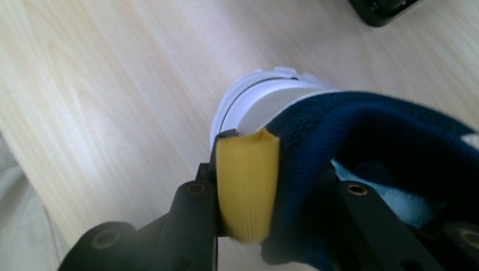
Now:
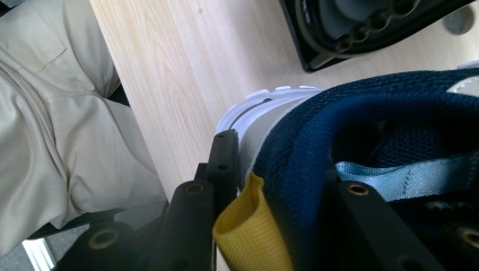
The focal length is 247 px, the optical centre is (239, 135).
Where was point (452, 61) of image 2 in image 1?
out of view
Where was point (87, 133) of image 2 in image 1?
[10, 231]
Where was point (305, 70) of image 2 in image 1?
[369, 20]
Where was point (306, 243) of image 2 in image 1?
on the gripper
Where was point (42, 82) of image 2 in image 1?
out of view
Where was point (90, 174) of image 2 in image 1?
out of view
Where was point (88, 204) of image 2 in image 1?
out of view
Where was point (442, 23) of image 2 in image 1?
out of view
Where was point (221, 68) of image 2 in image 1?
[189, 63]
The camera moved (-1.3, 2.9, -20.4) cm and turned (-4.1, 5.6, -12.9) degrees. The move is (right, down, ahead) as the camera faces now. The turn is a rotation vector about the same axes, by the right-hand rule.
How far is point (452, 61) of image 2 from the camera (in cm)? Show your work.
Match in image 1: out of view, so can't triangulate
Estimated depth ≈ 37.2 cm
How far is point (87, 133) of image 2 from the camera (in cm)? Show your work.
Match in image 1: (10, 231)
Lens distortion: small
Corrected for the turn = (10, 231) rotated by (4.1, -5.6, 12.9) degrees = (-50, 160)
Disparity in x = -50 - 87 = -137 px
Pixels from centre = -50 - 239 = -289 px
Depth = (focal length · move right - pixels from centre · move ahead) / disparity = (247 · (-1.3) - (-289) · (-20.4)) / (-137) = (-321.1 - 5895.6) / (-137) = -6216.7 / (-137) = 45.4 cm
